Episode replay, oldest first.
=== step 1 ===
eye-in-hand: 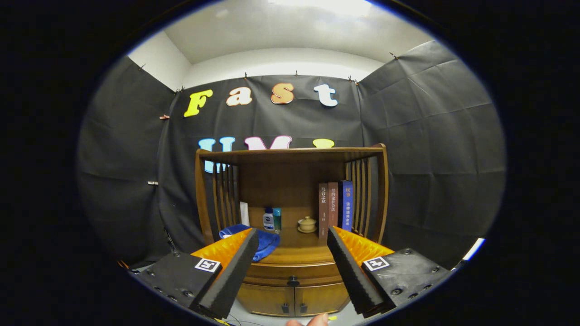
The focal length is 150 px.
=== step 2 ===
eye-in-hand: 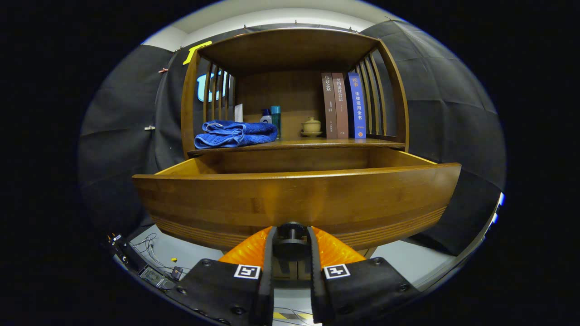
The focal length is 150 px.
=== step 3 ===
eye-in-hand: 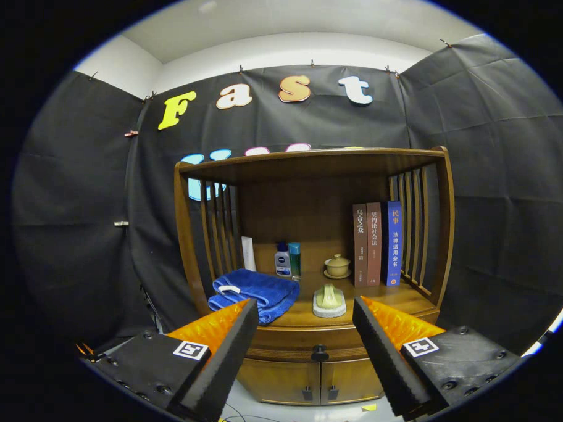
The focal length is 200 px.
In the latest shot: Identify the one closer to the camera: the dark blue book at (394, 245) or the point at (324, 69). The dark blue book at (394, 245)
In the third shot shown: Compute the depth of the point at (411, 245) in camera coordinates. 47.0 centimeters
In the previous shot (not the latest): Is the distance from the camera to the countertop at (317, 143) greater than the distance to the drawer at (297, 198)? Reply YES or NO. YES
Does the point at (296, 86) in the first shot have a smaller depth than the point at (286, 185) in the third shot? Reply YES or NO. NO
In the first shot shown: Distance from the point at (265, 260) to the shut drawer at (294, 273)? 10.3 centimeters
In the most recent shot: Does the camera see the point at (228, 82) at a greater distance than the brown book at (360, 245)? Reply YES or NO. YES
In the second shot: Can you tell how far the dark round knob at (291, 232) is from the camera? 12.7 centimeters
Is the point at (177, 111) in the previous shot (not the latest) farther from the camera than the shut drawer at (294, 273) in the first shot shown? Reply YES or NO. YES
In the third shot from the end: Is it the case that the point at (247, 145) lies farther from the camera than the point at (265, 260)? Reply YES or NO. YES
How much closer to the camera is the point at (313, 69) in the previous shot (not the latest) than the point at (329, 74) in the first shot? 72.5 centimeters
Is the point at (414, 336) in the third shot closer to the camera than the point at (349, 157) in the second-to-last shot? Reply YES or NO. YES
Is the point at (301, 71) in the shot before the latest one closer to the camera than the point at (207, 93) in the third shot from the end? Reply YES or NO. YES
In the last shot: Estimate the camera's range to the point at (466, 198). 62.0 centimeters
